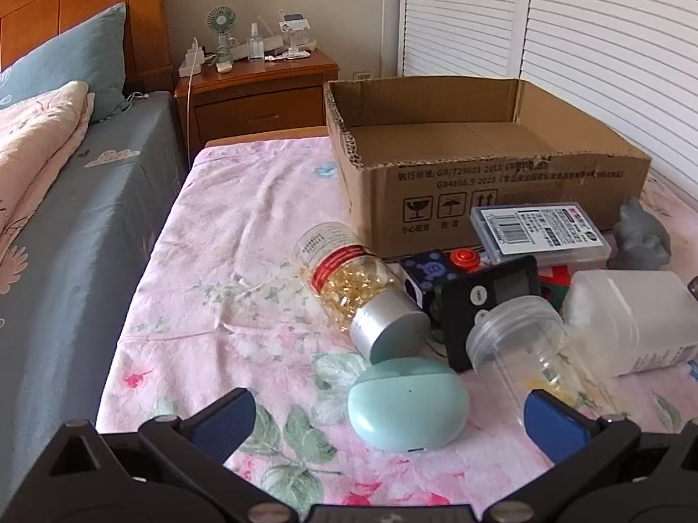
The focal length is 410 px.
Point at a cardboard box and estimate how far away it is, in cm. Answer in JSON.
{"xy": [424, 149], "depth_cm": 41.3}
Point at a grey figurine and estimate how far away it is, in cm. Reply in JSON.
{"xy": [642, 239], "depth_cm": 25.8}
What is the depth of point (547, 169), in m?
0.27
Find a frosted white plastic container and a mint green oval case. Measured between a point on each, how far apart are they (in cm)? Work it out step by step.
Frosted white plastic container: pixel (630, 321), depth ≈ 20.0 cm
Mint green oval case: pixel (406, 403), depth ≈ 18.9 cm
Difference across the image ≈ 13.1 cm
Depth difference = 20.0 − 18.9 = 1.1 cm
Total distance = √(difference across the image² + depth difference²) = √(13.1² + 1.1²) = 13.1 cm
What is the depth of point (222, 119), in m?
1.03
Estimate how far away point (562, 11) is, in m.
0.60
